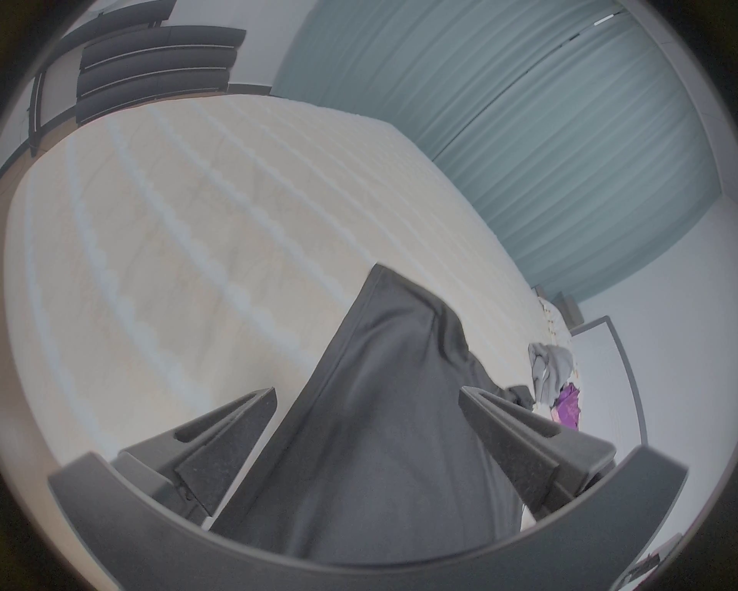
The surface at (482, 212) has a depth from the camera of 126.2cm.
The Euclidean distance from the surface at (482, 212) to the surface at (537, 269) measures 66.8cm.
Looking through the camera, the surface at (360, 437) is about 14.4cm away.
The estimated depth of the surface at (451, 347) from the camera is 26.0cm.
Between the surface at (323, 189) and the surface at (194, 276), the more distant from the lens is the surface at (323, 189).
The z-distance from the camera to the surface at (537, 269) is 130.1cm.
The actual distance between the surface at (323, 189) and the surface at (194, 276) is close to 21.5cm.
